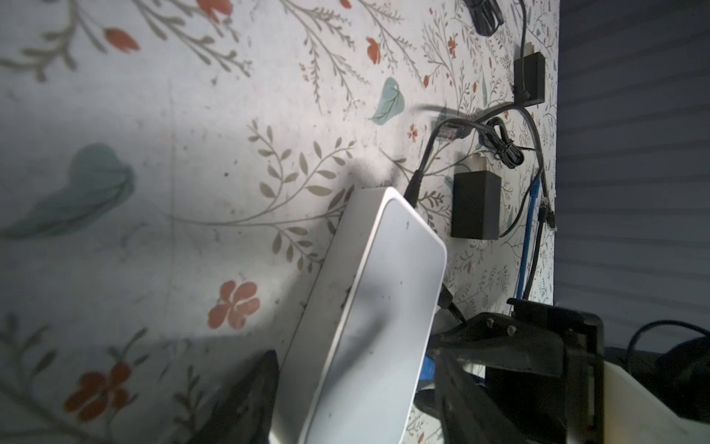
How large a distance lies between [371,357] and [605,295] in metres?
0.72

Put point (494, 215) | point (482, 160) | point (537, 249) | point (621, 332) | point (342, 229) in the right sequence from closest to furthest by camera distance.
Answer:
point (342, 229)
point (494, 215)
point (482, 160)
point (537, 249)
point (621, 332)

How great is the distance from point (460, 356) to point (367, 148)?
0.420ft

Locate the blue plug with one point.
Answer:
[426, 369]

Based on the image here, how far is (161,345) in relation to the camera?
0.239ft

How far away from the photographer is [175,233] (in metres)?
0.07

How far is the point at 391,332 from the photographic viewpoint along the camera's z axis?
113mm

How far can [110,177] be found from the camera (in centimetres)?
6.4

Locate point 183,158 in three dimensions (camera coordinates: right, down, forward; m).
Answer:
(-0.052, -0.018, 0.075)

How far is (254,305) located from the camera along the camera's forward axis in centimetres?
9.2

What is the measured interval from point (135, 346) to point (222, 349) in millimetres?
24

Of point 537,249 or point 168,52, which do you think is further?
point 537,249

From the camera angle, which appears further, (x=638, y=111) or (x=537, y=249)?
(x=638, y=111)

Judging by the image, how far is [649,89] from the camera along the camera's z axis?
0.47 meters

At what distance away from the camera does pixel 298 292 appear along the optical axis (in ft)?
0.34

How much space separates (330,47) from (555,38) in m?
0.59

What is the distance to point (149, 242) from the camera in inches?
2.77

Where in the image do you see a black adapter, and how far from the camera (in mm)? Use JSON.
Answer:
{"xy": [476, 204], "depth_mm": 188}

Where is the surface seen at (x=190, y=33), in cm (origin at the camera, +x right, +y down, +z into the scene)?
(-5.0, -5.3, 7.5)
